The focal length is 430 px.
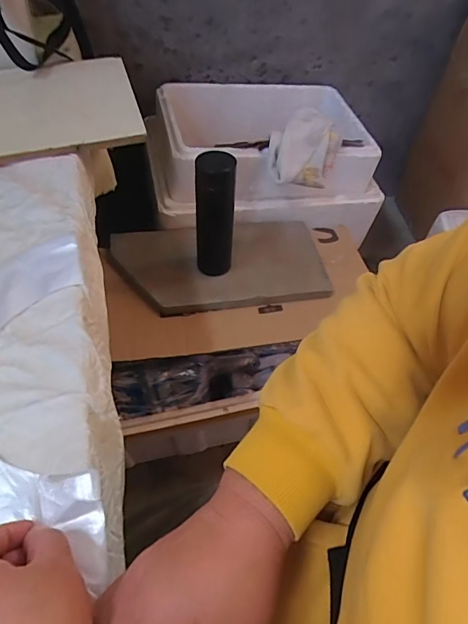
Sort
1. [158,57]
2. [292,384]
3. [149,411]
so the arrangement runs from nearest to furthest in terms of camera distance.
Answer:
[292,384]
[149,411]
[158,57]

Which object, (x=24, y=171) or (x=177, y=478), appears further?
(x=177, y=478)

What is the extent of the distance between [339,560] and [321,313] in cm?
47.3

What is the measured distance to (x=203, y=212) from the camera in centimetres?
66.7

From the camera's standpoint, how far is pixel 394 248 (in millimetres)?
1195

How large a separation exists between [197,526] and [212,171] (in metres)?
0.479

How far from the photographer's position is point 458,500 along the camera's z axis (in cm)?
16.6

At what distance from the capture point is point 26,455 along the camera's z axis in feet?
1.118

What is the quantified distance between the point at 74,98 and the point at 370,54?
685 millimetres

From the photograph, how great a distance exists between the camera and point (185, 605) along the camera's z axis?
0.739ft

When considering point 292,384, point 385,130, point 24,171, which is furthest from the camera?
point 385,130

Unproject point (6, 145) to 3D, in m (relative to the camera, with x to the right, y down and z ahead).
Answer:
(-0.330, -0.241, 0.620)

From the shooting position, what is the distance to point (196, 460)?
0.938m

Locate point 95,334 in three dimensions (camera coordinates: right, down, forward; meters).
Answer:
(-0.140, 0.023, 0.434)

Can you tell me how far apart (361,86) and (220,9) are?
379mm

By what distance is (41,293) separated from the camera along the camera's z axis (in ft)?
1.399

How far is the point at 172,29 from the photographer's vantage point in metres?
0.830

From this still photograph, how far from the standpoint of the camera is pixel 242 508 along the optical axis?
26.7 cm

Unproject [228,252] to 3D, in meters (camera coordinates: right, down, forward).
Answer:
(-0.009, -0.103, 0.747)

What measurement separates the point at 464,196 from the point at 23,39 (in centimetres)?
93.7

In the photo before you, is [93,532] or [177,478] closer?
[93,532]

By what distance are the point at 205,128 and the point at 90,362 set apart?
0.707 meters

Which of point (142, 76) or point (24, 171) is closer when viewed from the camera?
point (24, 171)
